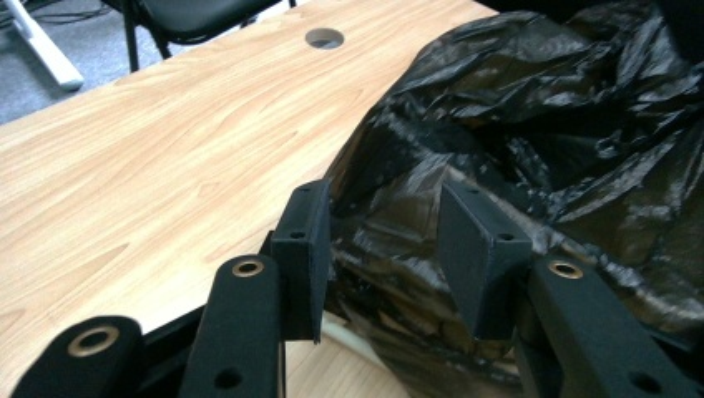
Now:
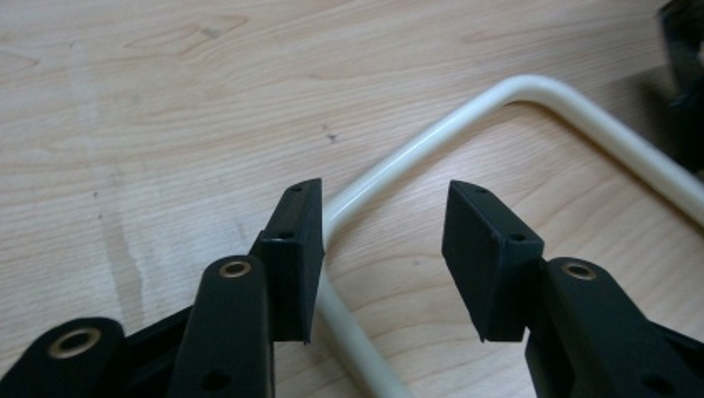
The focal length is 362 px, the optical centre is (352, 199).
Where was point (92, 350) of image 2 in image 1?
on the gripper
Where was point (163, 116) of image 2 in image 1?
out of view
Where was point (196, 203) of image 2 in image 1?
out of view
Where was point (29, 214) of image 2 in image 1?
out of view
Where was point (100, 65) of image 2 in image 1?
out of view
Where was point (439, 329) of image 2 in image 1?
out of view
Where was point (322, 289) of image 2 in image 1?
out of view
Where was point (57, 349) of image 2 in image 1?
on the gripper
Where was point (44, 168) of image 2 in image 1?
out of view
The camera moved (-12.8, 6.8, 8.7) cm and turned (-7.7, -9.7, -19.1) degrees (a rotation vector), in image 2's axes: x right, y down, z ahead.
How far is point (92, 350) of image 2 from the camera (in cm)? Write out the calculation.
Match in image 1: it moves with the camera, so can't triangulate
Depth ≈ 5.3 cm
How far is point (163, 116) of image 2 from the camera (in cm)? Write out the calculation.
Match in image 1: out of view, so can't triangulate
Depth ≈ 16.0 cm
